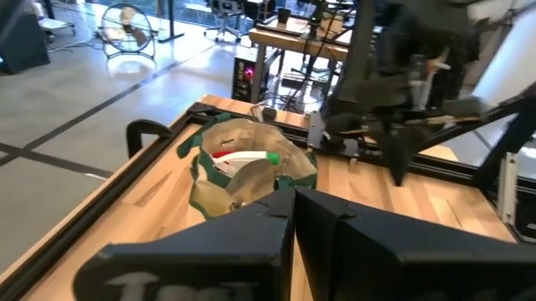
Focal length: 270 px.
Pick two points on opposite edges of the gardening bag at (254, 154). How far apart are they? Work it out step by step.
Physical span ≈ 15.5 cm
Endpoints: (191, 173), (292, 143)
Apparent span = √((292 − 191)² + (173 − 143)²) = 105 px
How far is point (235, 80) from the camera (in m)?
2.507
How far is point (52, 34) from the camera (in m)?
3.587
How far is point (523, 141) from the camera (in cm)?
56.7
